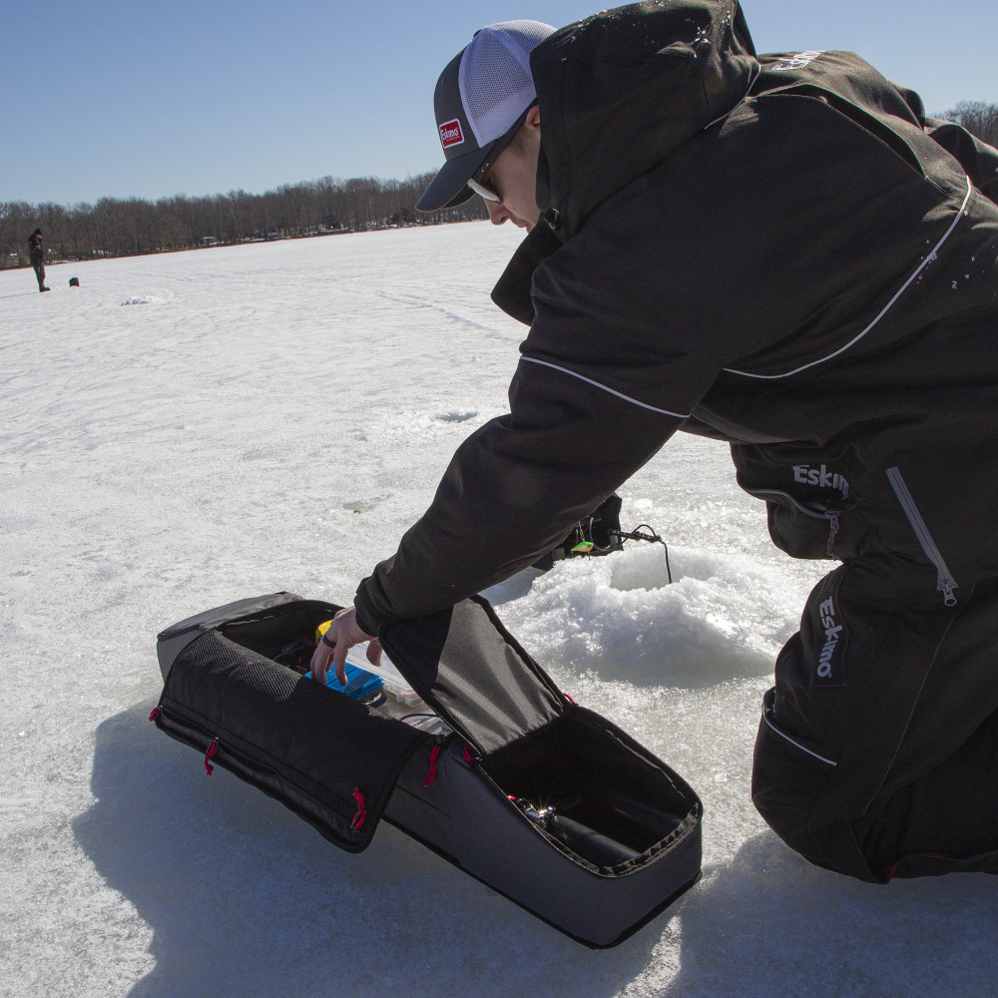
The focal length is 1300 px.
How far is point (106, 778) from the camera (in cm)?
191.3
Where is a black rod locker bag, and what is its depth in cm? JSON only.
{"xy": [451, 784], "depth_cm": 161.4}
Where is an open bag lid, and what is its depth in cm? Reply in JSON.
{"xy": [474, 674], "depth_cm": 171.6}
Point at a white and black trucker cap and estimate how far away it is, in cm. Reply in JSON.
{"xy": [482, 105], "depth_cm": 156.9}
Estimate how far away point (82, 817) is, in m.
1.828
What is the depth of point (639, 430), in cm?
146.5
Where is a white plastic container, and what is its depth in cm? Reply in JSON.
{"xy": [387, 676], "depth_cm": 199.3}
